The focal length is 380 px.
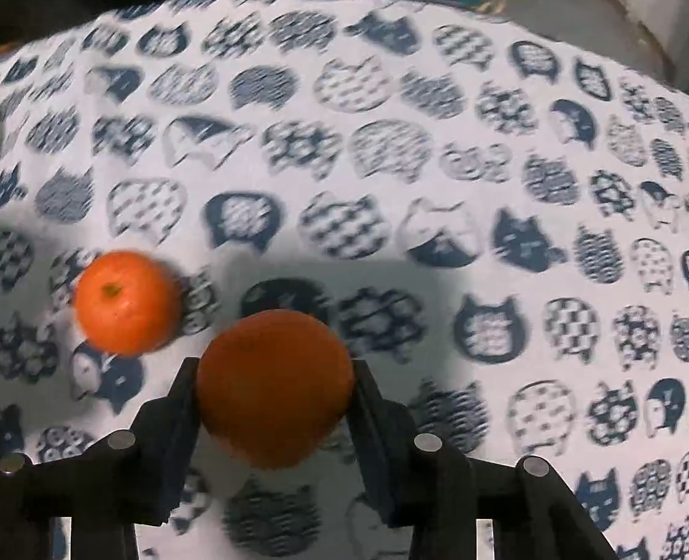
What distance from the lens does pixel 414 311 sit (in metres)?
0.171

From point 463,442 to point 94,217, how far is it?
0.686ft

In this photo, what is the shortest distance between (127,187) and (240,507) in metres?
0.165

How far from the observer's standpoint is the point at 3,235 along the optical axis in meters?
0.144

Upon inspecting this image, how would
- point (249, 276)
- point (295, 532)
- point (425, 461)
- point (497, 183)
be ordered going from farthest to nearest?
point (497, 183)
point (249, 276)
point (295, 532)
point (425, 461)

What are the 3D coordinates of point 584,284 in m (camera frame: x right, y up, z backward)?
(0.134, -0.003, -0.179)

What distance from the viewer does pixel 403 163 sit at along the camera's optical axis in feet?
0.628

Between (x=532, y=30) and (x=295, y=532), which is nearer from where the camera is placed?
(x=295, y=532)

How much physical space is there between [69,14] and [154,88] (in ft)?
1.432

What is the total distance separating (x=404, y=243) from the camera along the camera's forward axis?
0.180 meters

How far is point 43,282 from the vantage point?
14.8 cm

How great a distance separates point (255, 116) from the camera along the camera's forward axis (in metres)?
0.193

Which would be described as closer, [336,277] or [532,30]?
[336,277]

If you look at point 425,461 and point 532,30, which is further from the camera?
point 532,30

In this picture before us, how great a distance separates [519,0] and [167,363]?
1.790 feet

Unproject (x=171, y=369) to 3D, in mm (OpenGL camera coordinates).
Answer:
(-75, -40, -151)

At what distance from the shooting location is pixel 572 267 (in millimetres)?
181

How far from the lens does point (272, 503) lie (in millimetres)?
134

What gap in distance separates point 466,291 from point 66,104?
0.837ft

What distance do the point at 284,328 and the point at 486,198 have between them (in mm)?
140

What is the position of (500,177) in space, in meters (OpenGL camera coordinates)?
(0.088, 0.055, -0.193)

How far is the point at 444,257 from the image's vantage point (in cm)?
18.0

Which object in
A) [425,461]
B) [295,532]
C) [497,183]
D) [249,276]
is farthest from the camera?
[497,183]
